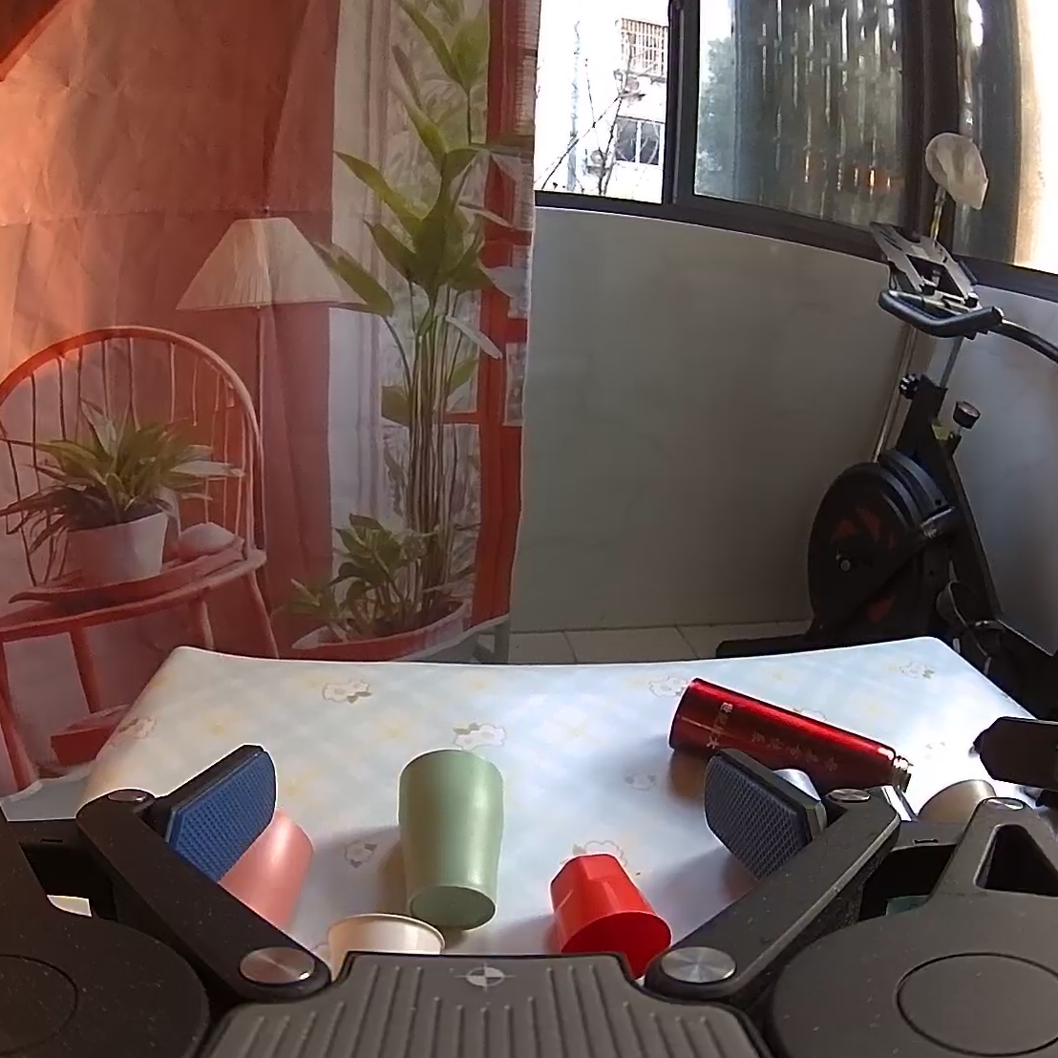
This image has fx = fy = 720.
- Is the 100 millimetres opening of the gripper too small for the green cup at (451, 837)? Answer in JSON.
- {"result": false}
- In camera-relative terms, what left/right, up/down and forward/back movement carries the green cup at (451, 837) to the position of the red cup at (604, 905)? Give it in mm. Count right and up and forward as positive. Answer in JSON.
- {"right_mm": 84, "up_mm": -23, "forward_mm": -49}
